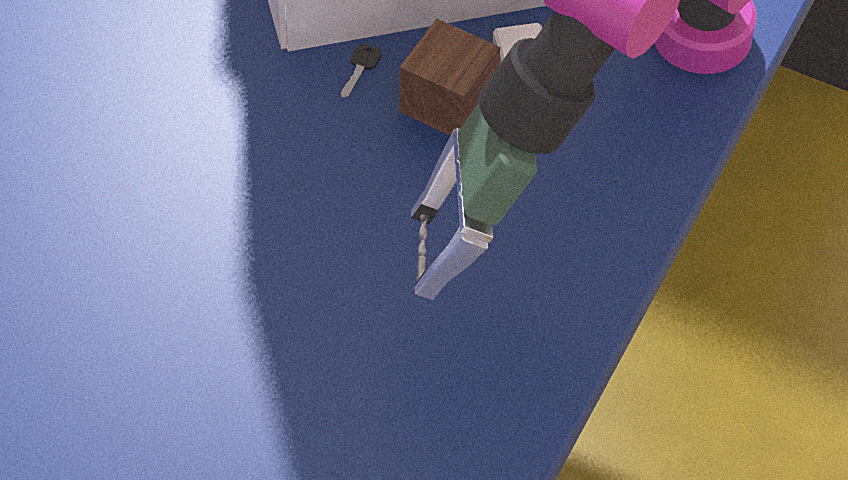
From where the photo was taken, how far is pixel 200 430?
1583 mm

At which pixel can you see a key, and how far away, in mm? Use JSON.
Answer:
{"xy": [361, 64], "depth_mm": 1767}

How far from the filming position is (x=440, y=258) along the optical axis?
59.50 inches

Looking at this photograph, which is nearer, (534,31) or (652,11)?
(652,11)

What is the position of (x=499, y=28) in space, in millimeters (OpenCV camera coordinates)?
(58, -163, 1774)

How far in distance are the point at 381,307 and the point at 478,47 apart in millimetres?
215

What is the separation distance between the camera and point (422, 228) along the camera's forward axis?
1577mm

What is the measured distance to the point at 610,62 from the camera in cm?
177.7

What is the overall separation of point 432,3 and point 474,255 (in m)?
0.34

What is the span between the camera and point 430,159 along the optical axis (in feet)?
5.64

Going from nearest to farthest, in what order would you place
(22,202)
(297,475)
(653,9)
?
(653,9), (297,475), (22,202)

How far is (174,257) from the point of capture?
5.463ft

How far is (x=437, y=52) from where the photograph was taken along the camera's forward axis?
1708 mm

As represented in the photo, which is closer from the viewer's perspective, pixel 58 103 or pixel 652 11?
pixel 652 11

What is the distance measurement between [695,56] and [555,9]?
352mm

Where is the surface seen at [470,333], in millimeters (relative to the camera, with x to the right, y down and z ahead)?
(33, 66, 1632)

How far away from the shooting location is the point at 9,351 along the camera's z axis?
5.304 ft

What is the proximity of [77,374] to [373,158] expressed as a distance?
0.28 m
